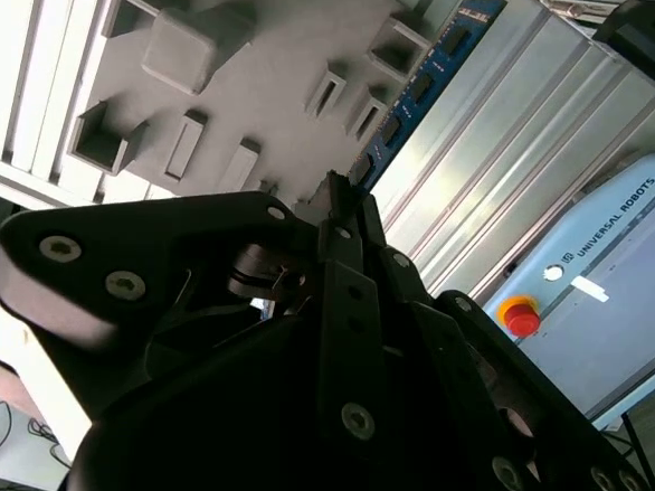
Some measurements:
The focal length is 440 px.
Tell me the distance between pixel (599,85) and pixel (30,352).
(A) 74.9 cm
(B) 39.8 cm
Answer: B
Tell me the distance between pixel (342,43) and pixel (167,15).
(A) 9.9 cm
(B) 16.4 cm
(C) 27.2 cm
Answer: B
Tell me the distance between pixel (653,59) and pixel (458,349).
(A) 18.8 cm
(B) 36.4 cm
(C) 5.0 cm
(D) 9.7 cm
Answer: A
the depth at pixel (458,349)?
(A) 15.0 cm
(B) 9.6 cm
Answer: B
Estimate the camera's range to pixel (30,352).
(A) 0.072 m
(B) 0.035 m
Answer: A
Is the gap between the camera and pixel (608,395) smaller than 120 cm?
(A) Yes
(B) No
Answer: A
